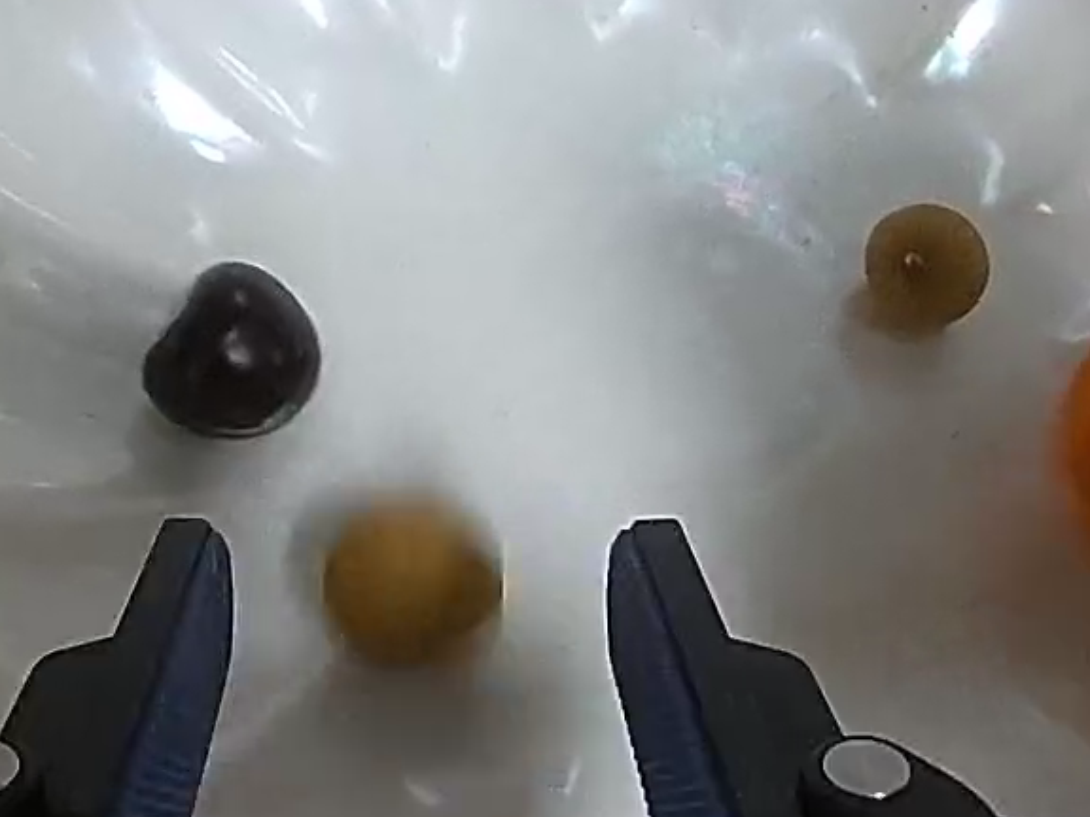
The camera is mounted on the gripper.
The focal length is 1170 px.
Tell me the distance between the white scalloped bowl @ (551, 31) and the dark cherry @ (237, 365). Roughly is fine.

I get 0.11 m.

